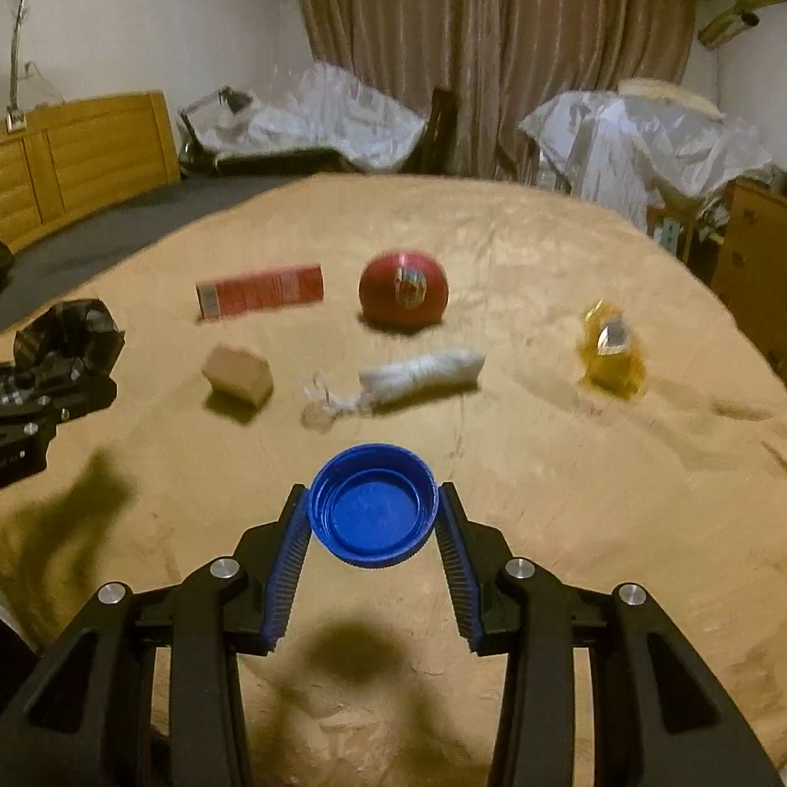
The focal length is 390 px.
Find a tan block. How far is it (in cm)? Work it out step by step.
Location: (237, 376)
Endpoints: (228, 397), (250, 351)
Size in the image = √((250 − 228)² + (397 − 351)²) = 51 px
Actual size ≈ 3.6 cm
Distance from the camera = focal length × actual size ÷ size in the image = 390 × 3.6 ÷ 51 = 27.5 cm
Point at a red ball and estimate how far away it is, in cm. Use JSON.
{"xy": [403, 290], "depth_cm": 30.7}
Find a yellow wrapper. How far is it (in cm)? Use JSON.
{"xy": [611, 350], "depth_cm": 25.4}
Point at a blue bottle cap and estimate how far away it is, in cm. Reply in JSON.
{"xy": [374, 512], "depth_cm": 10.6}
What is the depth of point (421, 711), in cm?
11.8
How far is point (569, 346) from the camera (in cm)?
31.7
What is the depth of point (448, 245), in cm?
56.3
